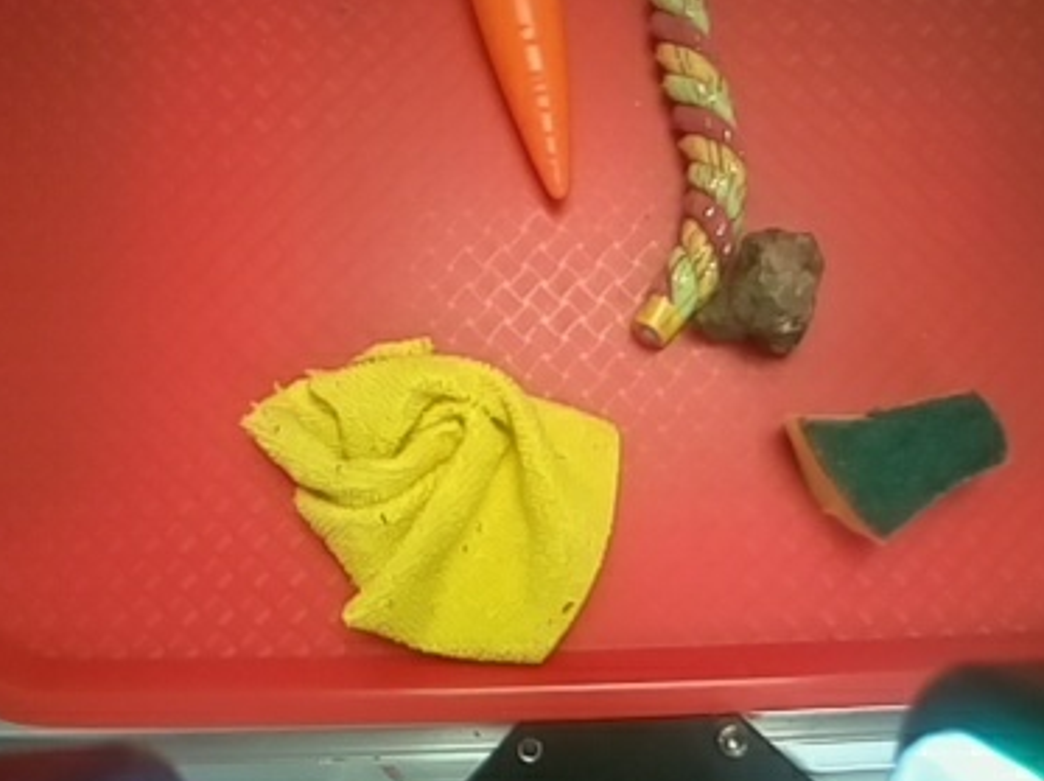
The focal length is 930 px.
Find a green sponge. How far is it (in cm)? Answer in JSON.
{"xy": [902, 466], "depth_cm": 26.4}
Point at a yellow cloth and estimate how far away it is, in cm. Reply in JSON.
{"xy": [446, 494], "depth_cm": 26.9}
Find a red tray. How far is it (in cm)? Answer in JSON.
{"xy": [219, 216], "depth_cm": 29.4}
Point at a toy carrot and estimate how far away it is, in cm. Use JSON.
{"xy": [513, 20], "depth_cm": 28.5}
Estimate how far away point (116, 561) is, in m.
0.286
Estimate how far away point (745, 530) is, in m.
0.291
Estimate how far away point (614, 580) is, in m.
0.288
